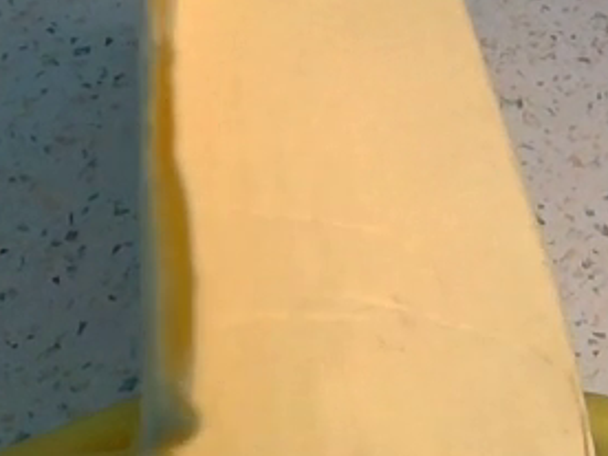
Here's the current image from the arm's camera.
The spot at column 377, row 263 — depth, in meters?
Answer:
0.082m
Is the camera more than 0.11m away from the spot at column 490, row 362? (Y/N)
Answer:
N
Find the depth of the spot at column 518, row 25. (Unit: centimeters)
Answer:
24.3cm
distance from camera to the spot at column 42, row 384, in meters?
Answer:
0.192m
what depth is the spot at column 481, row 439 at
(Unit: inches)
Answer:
2.9in
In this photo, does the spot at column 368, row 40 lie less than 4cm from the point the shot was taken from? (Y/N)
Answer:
N
